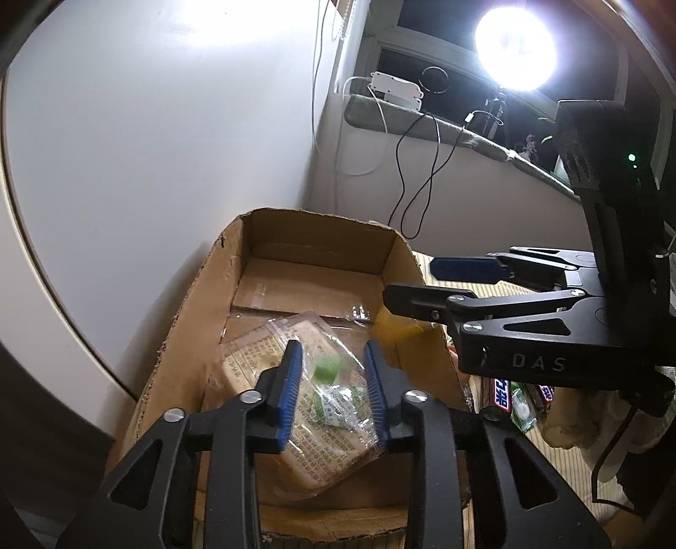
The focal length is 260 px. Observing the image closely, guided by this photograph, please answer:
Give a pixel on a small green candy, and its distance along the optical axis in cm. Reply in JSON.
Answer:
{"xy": [328, 372], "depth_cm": 15.6}

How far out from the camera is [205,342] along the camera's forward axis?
0.553ft

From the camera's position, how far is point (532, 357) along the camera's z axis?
0.211ft

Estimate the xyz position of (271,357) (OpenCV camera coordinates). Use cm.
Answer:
(-3.8, 4.7, 15.2)

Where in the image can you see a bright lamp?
[516, 47]

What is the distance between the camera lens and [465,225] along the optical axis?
2.038 ft

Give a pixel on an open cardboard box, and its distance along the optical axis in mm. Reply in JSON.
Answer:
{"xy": [199, 321], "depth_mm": 161}

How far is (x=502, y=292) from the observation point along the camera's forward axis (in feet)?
1.08

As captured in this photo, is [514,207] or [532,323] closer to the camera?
[532,323]

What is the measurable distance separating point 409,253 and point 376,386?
0.566 ft

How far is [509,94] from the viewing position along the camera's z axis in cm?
83.9

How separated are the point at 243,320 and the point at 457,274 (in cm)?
17.6

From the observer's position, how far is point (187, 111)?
0.449 feet

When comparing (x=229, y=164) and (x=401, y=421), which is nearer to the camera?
(x=401, y=421)

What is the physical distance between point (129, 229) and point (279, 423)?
14.6cm

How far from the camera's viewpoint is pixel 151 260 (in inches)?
6.18

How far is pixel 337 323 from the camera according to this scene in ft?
0.76

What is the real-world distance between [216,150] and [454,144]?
536 mm

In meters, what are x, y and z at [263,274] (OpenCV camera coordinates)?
(-0.071, -0.006, 0.261)

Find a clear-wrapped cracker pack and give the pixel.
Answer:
(313, 406)

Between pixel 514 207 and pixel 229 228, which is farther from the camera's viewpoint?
pixel 514 207
